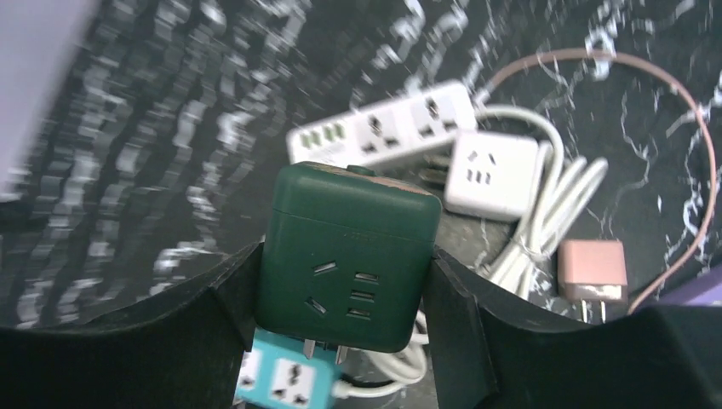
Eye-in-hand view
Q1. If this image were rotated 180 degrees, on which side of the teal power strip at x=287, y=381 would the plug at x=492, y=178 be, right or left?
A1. left

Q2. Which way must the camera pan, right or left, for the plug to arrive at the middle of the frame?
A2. right

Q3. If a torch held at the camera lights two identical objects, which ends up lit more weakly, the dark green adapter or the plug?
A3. the plug

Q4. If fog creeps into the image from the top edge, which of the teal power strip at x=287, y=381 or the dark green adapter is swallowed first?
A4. the dark green adapter

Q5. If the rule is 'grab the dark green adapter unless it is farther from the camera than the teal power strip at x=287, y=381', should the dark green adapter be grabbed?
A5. yes

